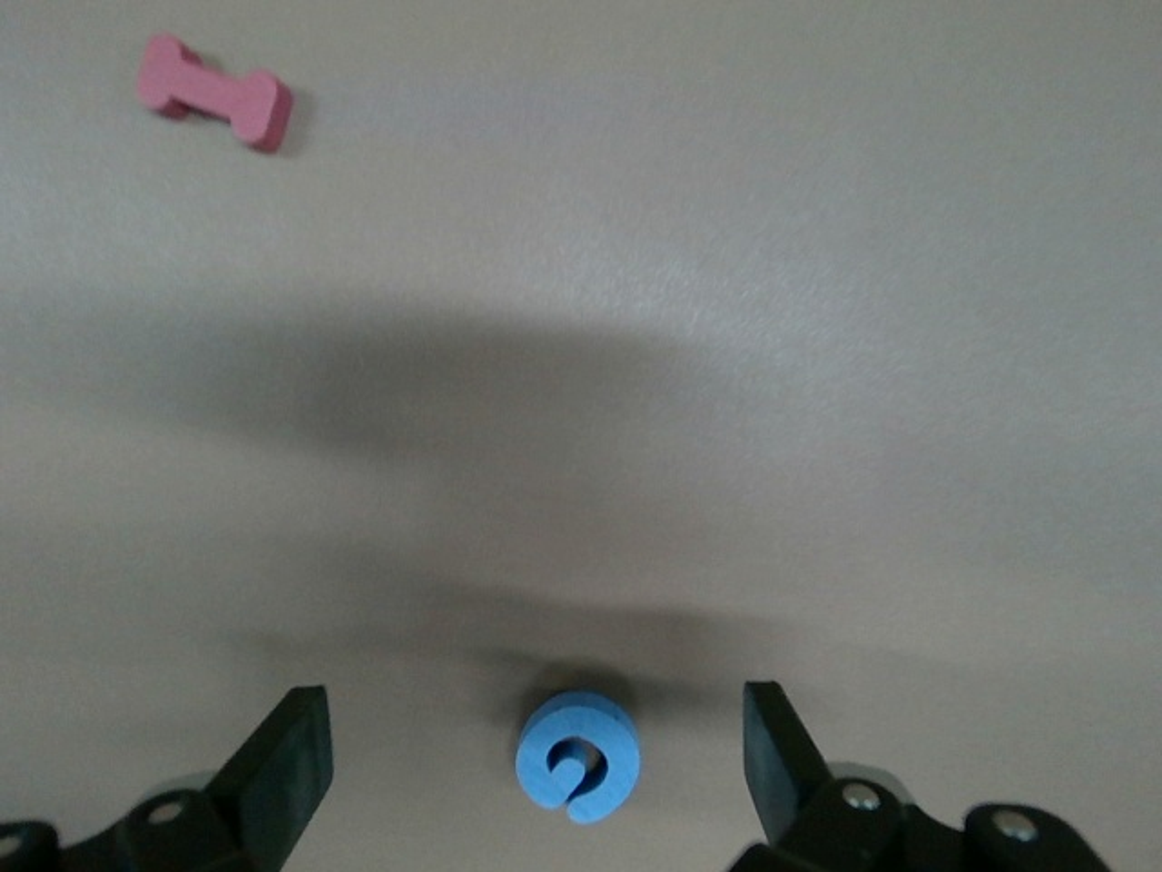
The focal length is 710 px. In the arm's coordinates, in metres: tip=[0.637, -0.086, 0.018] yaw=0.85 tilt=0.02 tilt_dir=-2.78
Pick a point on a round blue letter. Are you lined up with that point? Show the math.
Round blue letter: pixel (576, 758)
Where the gripper would land: (546, 648)
Gap right in the picture ≈ 0.008 m
Gap up in the picture ≈ -0.026 m
Picture right, in the arm's axes = (cos(yaw), sin(yaw)) = (cos(0.85), sin(0.85)) = (0.660, 0.751)
Picture up, in the arm's axes = (-sin(yaw), cos(yaw)) = (-0.751, 0.660)
Move = gap right · picture right + gap up · picture up = 0.008 · (0.660, 0.751) + (-0.026) · (-0.751, 0.660) = (0.025, -0.011) m
Goal = tip + move = (0.637, -0.086) + (0.025, -0.011) = (0.662, -0.097) m
Length of the move = √(0.025² + (-0.011)²) = 0.027 m
Lined up (within 0.02 m)? 0.027 ≥ 0.02, so no
